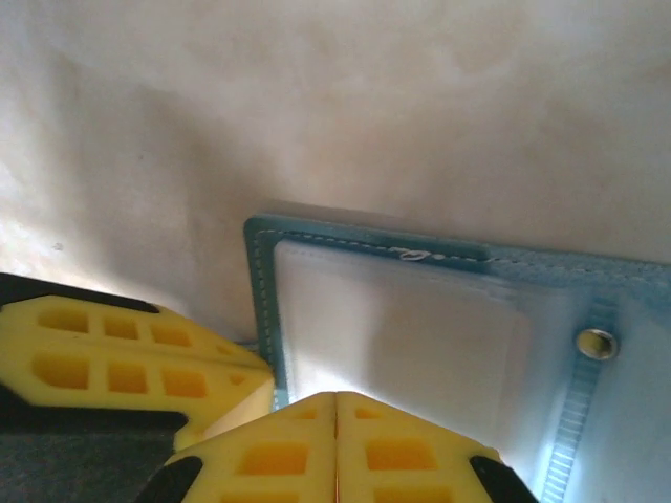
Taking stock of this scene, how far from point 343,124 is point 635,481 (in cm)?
8.9

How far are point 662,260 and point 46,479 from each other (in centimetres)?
10.6

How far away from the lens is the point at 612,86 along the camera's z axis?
0.061m

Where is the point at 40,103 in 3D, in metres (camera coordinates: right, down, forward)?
(-0.094, -0.049, 0.129)

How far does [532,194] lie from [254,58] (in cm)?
6.3

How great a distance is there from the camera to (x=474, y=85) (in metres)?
0.070

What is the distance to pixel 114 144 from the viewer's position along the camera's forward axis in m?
0.120

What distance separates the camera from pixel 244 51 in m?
0.088

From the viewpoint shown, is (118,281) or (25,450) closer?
(25,450)

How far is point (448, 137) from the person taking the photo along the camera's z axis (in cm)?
7.6

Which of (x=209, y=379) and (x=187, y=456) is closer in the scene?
(x=187, y=456)

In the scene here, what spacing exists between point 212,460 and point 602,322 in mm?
69

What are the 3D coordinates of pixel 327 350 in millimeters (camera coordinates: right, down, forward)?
(-2, 23, 103)

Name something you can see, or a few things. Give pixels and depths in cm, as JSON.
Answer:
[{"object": "metal snap", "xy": [598, 342], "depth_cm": 7.3}, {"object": "inner pocket panel", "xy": [419, 326], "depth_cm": 8.8}]

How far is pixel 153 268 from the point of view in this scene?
0.136 meters

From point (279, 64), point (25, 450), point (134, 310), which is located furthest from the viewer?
point (134, 310)

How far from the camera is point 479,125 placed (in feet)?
0.237

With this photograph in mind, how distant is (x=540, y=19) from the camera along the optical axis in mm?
62
